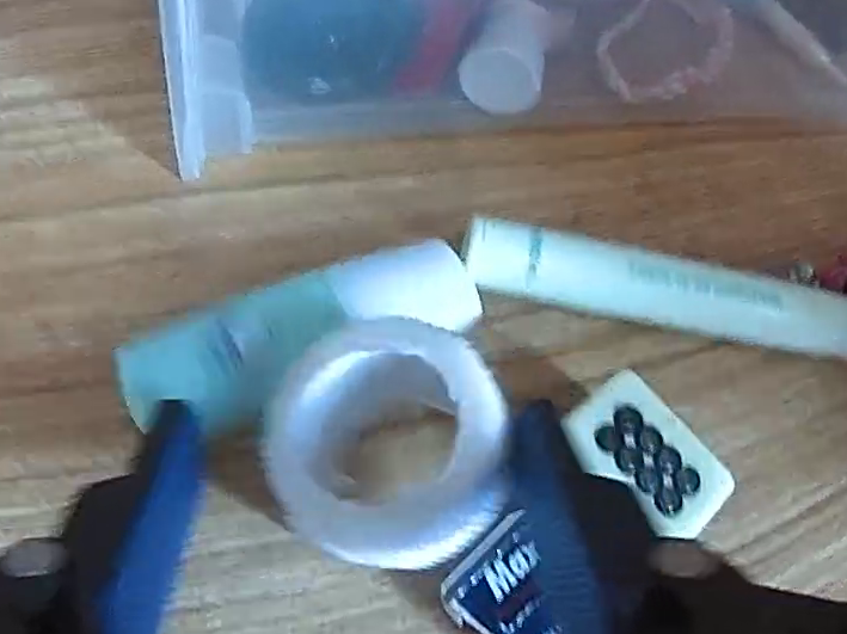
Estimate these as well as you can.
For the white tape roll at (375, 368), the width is 0.038 metres.
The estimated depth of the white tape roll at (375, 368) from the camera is 0.123 metres.
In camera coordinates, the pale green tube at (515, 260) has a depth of 0.150 metres.
